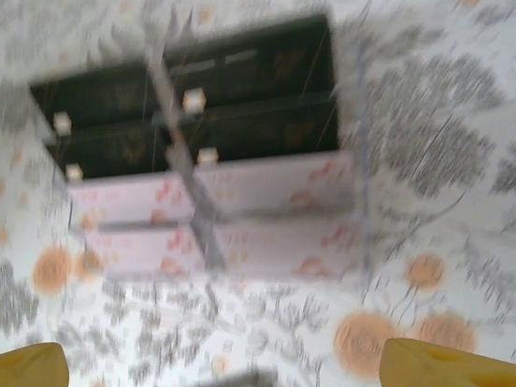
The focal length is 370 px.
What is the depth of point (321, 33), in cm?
16.2
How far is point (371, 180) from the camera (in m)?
0.25
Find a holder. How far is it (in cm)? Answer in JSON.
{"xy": [203, 195], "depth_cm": 22.5}
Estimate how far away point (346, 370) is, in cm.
21.7
